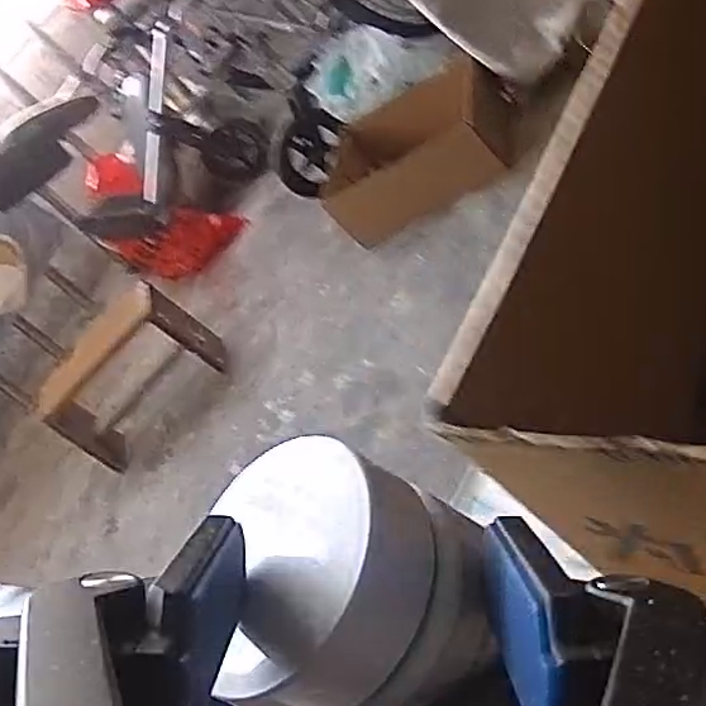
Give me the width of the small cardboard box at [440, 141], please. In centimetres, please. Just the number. 34.9
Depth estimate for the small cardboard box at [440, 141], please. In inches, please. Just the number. 57.9
